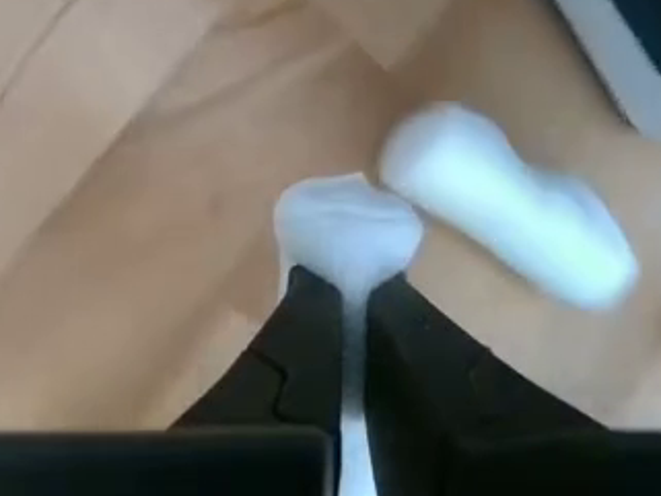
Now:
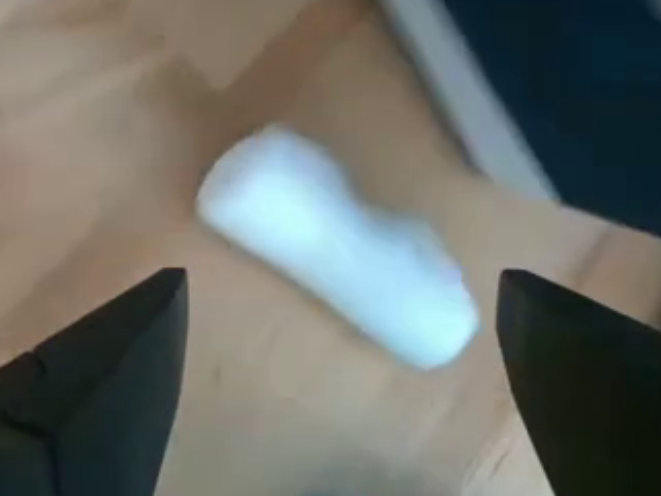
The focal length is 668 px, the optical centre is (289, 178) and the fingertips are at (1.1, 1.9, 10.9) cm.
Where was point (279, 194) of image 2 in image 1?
[457, 162]
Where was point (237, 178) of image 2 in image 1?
[419, 149]
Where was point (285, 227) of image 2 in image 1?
[463, 189]
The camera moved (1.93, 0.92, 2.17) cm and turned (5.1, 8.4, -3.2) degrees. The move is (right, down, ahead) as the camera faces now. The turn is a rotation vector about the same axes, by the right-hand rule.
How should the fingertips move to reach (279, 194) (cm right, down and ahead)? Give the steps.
Match in image 1: (457, 162)
Lens distortion: small
With the camera's turn undone = (457, 162) rotated by (-5.1, -8.4, 3.2) degrees = (355, 228)
Shift in x = 355 - 279 = 76 px
Pixels from centre = 355 - 289 = 66 px
Depth = (focal length * move right - pixels from centre * move ahead) / shift = (668 * 1.93 - 66 * 2.17) / 76 = (1289.24 - 143.22) / 76 = 1146.02 / 76 = 15.1 cm
Right of the camera = (x - centre x) * depth / focal length = (279 - 289) * 15.1 / 668 = -0.2 cm
Down from the camera = (y - centre y) * depth / focal length = (194 - 178) * 15.1 / 668 = 0.4 cm
From the fingertips = (right, down, depth) - fingertips = (-0.2, 0.4, 15.1) - (1.1, 1.9, 10.9) = (-1.3, -1.5, 4.2) cm
If I closed now, would that point be between the fingertips? no
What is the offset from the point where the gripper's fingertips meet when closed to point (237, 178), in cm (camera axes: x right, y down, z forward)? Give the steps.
Match in image 1: (419, 149)
Lens distortion: small
With the camera's turn undone = (419, 149) rotated by (-5.1, -8.4, 3.2) degrees = (319, 213)
Shift in x = 319 - 237 = 82 px
Pixels from centre = 319 - 289 = 30 px
Depth = (focal length * move right - pixels from centre * move ahead) / shift = (668 * 1.93 - 30 * 2.17) / 82 = (1289.24 - 65.1) / 82 = 1224.14 / 82 = 14.9 cm
Right of the camera = (x - centre x) * depth / focal length = (237 - 289) * 14.9 / 668 = -1.2 cm
Down from the camera = (y - centre y) * depth / focal length = (178 - 178) * 14.9 / 668 = 0.0 cm
From the fingertips = (right, down, depth) - fingertips = (-1.2, 0.0, 14.9) - (1.1, 1.9, 10.9) = (-2.3, -1.9, 4.0) cm
If I closed now, would that point be between the fingertips? no
